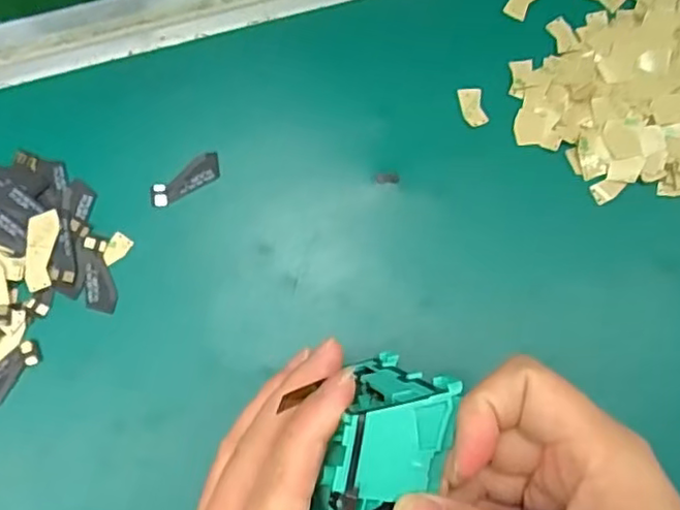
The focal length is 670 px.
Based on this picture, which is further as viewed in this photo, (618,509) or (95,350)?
(95,350)

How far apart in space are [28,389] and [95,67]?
159mm

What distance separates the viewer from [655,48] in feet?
1.07

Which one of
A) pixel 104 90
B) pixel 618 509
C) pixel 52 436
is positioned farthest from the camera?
pixel 104 90

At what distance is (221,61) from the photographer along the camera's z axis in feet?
1.11

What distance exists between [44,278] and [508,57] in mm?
248

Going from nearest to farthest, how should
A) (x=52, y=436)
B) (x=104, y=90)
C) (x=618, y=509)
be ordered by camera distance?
(x=618, y=509), (x=52, y=436), (x=104, y=90)

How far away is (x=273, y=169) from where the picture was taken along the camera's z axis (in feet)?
1.06

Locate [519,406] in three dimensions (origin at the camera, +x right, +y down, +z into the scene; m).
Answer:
(0.060, 0.050, 0.223)

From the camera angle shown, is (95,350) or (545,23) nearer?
(95,350)

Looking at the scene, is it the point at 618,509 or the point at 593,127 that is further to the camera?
the point at 593,127

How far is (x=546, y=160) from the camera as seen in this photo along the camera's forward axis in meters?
0.33

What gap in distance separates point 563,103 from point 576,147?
23 mm

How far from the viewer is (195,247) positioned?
0.32 m

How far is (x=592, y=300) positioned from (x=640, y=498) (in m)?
0.13

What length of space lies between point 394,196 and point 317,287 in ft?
0.19

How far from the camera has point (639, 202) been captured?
0.32m

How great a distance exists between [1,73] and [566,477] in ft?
1.04

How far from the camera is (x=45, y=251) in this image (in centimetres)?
31.2

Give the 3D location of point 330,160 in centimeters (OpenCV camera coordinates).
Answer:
(-0.5, -4.6, 32.6)

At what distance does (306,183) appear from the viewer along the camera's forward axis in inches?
12.75

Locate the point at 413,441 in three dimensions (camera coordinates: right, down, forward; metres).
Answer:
(0.025, 0.063, 0.228)

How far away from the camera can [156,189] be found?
1.057 feet
